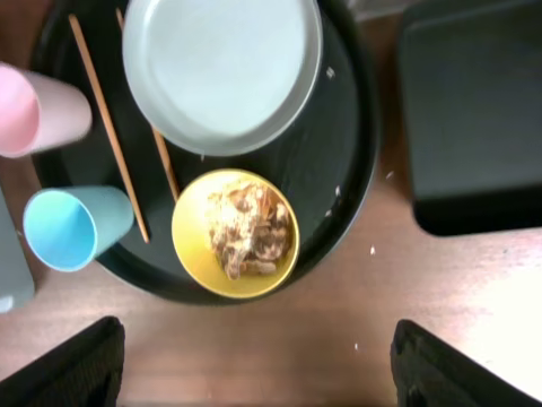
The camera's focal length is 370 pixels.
Where should a highlight box go to cover the pink cup, left or right?
Answer: left
If the pink cup were pushed to the left in the image, would it end up nearer the photo's centre?
Answer: no
